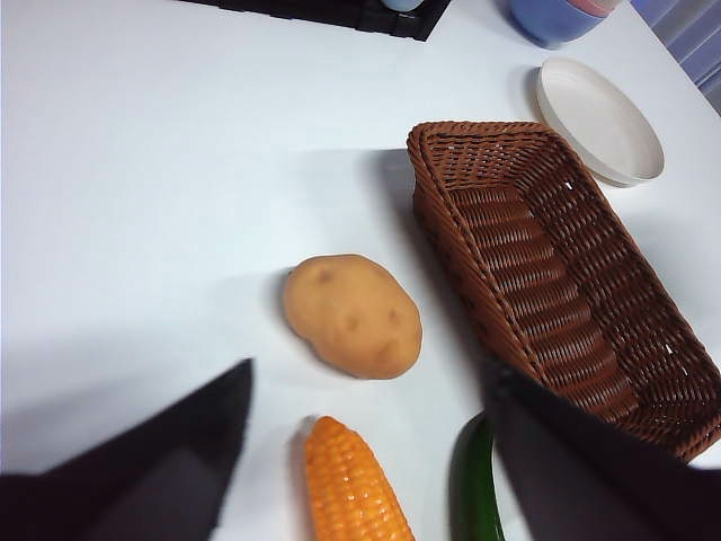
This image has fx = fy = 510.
[INFO] distance from camera to the potato at pixel column 352, row 315: 0.291 meters
[INFO] distance from camera to the point at column 602, row 362: 0.418 meters
[INFO] distance from camera to the white plate at pixel column 597, row 118: 0.693 meters
[INFO] distance from camera to the point at column 299, row 487: 0.293 meters
[INFO] distance from camera to the point at column 28, row 135: 0.326 meters
